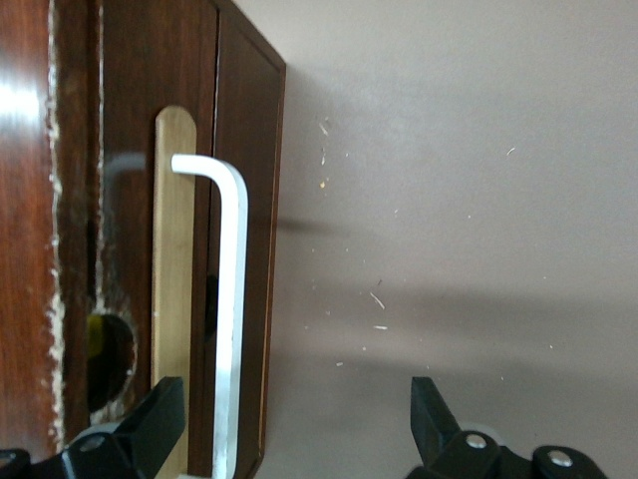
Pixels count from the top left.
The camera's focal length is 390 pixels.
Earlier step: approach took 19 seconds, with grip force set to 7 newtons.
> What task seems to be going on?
Reaching to pull a handle
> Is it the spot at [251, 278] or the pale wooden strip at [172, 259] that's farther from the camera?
spot at [251, 278]
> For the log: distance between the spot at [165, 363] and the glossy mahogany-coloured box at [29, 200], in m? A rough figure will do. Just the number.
0.09
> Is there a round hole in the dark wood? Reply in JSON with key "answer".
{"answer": "yes"}
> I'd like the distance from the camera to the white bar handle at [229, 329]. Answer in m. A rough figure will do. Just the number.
0.17
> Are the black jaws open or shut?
Open
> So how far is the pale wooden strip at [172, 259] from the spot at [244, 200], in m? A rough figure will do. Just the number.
0.04
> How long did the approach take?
19 seconds
